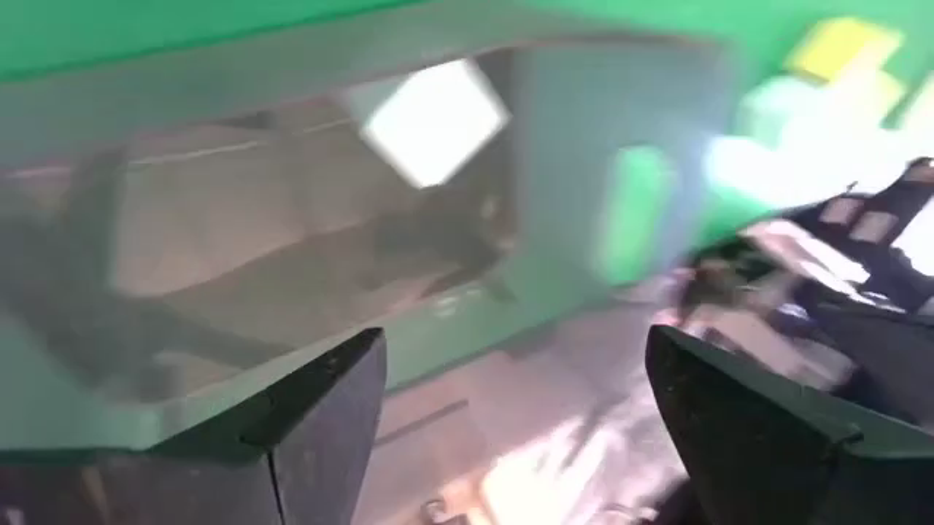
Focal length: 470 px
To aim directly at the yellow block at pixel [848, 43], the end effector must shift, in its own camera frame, up.
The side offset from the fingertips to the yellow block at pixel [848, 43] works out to 0.18m to the right.
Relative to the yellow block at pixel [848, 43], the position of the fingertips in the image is lower.
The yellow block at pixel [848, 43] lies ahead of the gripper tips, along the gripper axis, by 0.17m.
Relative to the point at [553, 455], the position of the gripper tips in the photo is higher.
